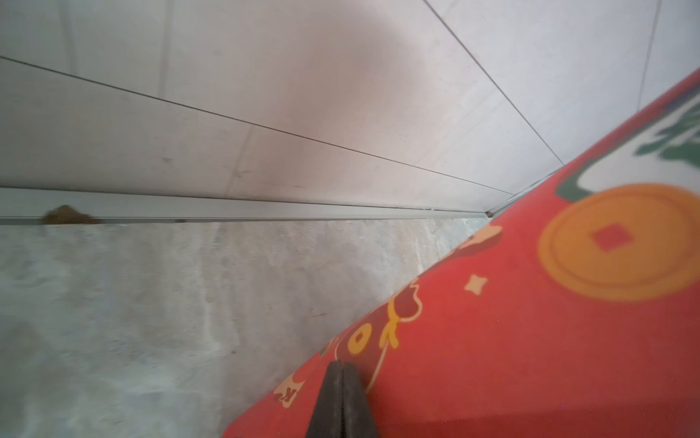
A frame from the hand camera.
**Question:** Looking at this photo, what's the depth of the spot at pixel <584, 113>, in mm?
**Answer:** 408 mm, roughly.

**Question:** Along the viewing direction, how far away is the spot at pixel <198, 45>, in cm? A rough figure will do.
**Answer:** Estimated at 14 cm.

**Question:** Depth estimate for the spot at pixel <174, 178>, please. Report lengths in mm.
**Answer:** The camera is 207 mm from the spot at pixel <174, 178>.

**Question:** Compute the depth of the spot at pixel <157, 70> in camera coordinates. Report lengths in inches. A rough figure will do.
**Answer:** Maybe 6 in.

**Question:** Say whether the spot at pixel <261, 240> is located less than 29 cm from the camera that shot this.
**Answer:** Yes.

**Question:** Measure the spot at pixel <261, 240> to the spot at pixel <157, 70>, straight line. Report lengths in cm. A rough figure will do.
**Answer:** They're about 13 cm apart.

